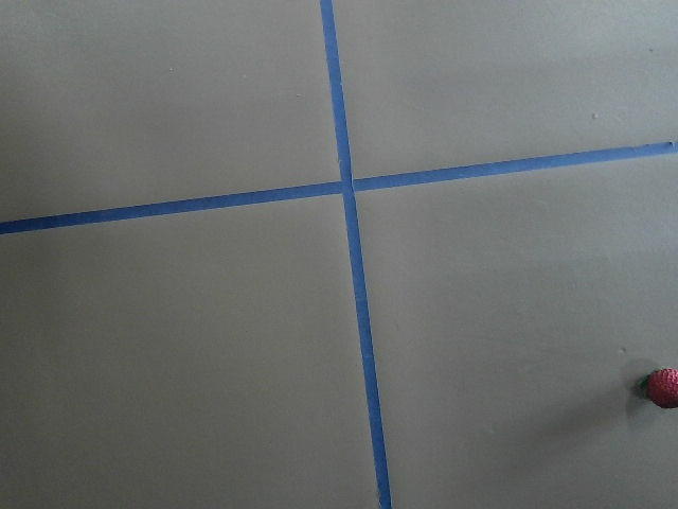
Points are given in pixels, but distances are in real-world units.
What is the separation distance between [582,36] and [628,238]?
16.8 cm

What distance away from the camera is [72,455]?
0.40 metres

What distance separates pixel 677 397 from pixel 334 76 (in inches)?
14.17

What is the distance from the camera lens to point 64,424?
0.40m

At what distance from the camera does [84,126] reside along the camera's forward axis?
404 millimetres

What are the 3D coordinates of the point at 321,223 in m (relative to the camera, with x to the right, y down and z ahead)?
(-0.015, -0.028, 0.401)

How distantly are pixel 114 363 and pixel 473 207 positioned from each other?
318mm

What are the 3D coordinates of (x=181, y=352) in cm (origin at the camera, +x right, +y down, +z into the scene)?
(-12.9, 7.8, 40.2)

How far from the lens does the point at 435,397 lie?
1.309ft

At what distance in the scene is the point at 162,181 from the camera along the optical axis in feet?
1.32

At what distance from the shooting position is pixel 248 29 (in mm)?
402

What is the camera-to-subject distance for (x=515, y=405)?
1.305ft

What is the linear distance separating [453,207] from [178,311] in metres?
0.24

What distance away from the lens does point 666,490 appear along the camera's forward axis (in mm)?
395

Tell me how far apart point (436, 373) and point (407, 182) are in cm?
15.7

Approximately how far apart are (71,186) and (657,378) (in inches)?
19.35

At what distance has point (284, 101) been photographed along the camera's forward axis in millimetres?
402

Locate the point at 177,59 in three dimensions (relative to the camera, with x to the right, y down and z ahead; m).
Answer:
(-0.133, -0.162, 0.403)
